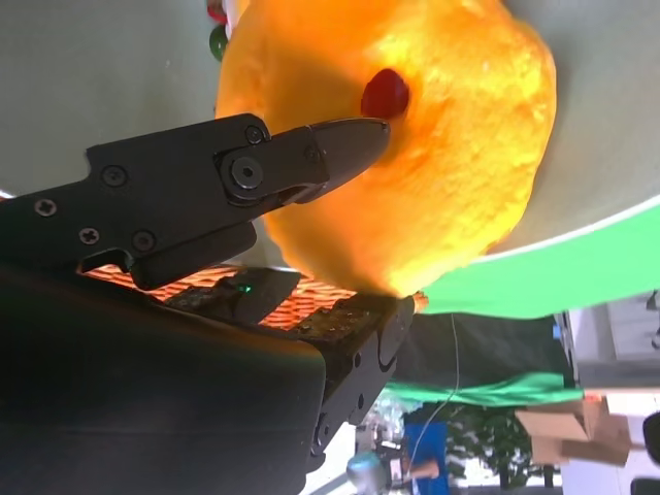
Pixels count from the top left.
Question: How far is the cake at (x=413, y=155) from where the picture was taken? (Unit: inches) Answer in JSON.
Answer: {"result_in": 4.7}

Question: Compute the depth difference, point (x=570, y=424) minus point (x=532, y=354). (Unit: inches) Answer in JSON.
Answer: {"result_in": 37.2}

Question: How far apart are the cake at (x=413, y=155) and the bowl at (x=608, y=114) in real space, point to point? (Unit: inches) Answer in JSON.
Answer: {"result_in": 2.2}

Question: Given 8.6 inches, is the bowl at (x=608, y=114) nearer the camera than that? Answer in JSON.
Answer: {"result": true}

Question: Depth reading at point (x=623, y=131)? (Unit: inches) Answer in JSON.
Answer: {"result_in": 4.3}

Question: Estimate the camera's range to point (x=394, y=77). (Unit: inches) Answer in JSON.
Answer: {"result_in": 4.5}

